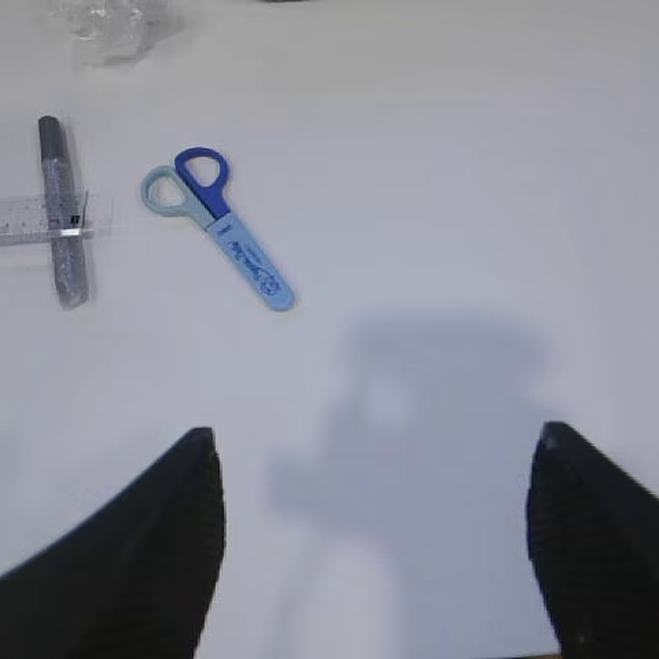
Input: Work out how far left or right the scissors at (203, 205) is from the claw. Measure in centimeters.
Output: Should be 9.2 cm left.
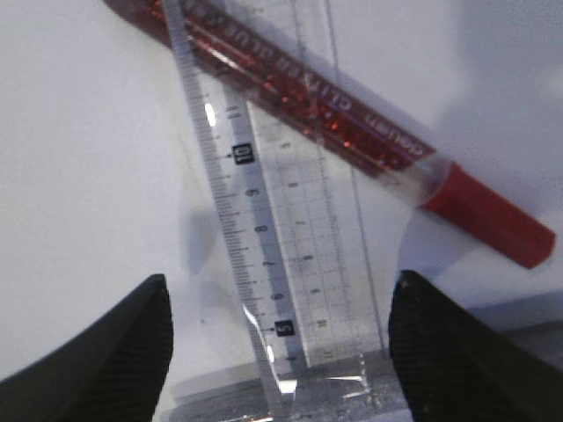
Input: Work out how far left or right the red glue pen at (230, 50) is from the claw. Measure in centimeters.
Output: Should be 1.1 cm left.
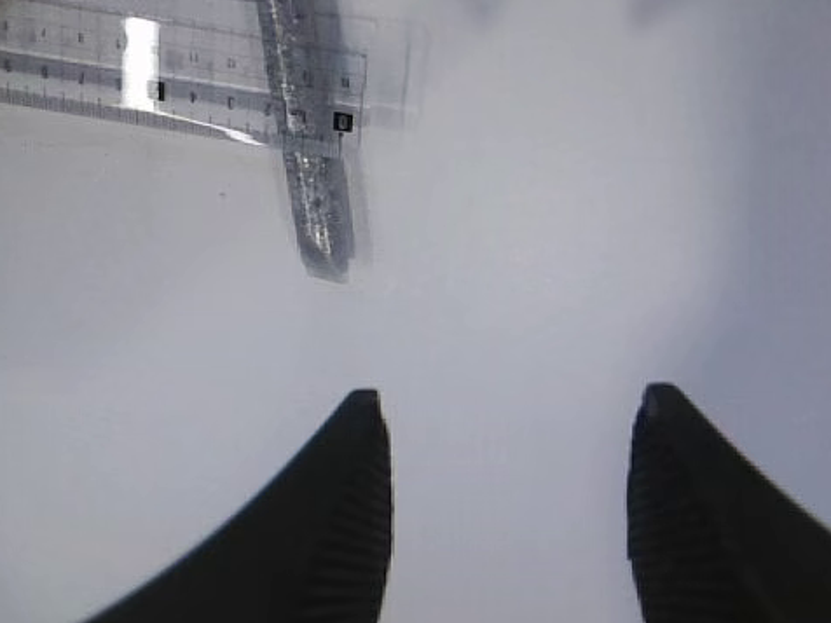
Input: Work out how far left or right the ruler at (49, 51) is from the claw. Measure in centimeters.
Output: Should be 12.0 cm left.
